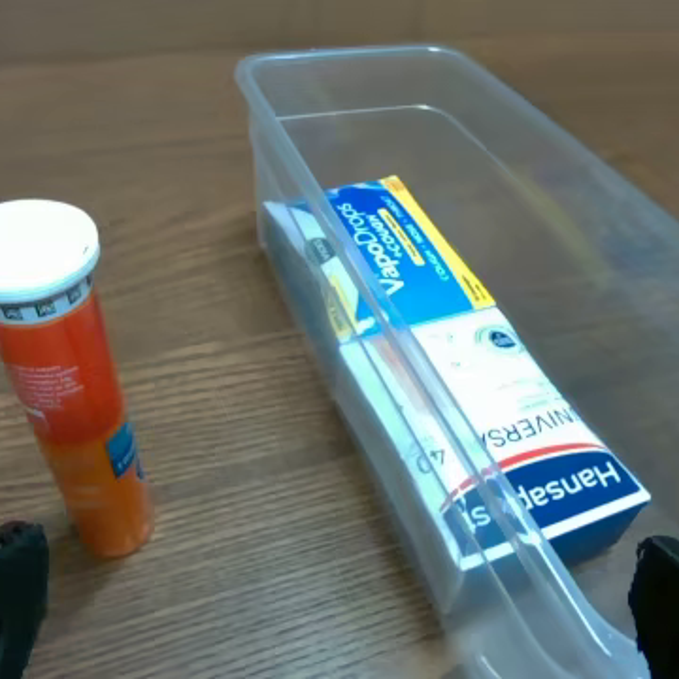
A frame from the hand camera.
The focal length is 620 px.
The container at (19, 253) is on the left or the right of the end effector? Left.
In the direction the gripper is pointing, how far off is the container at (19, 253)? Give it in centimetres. 6.0 cm.
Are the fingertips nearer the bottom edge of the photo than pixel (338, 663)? No.
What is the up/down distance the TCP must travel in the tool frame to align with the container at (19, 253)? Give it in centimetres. 3.0 cm up.
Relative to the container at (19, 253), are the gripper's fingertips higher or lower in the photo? Lower.
